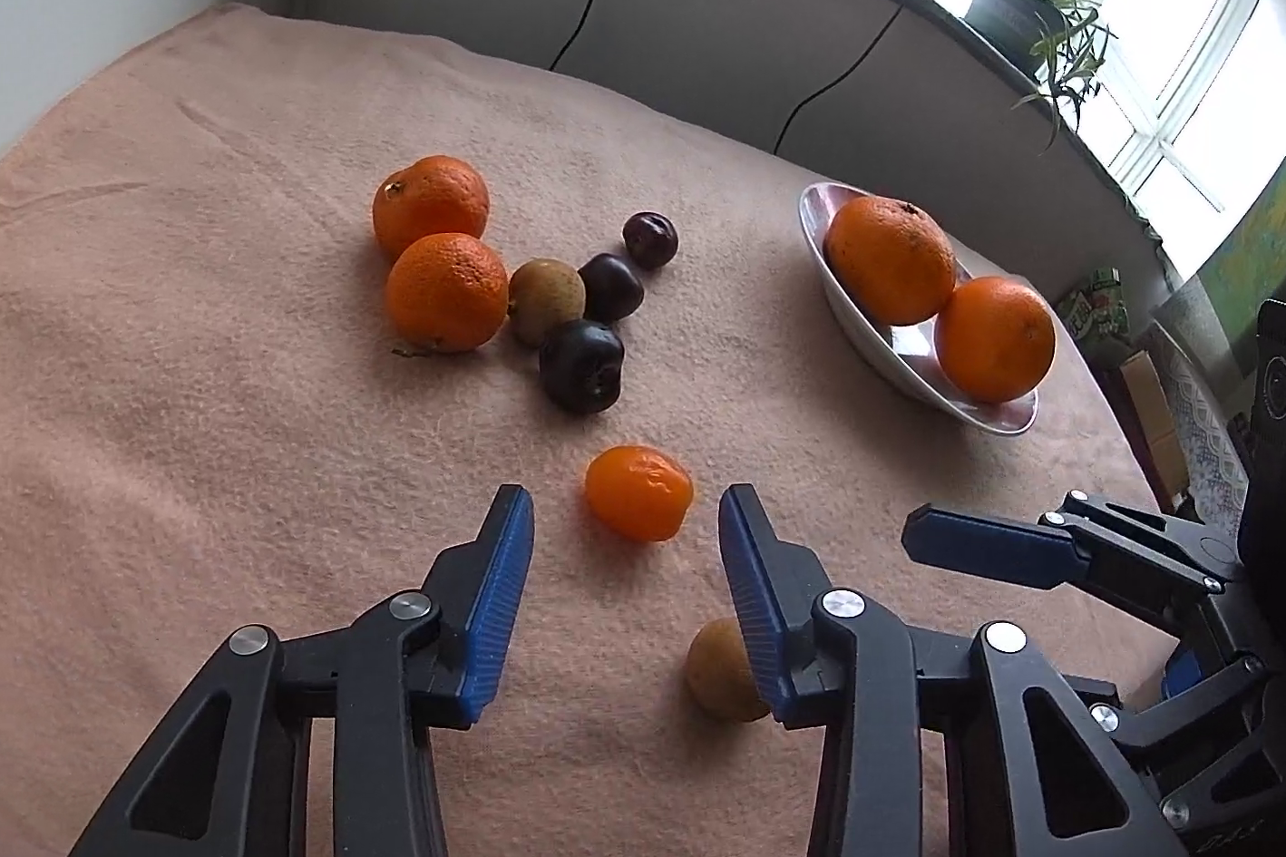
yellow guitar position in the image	not in frame
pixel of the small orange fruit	[638, 491]
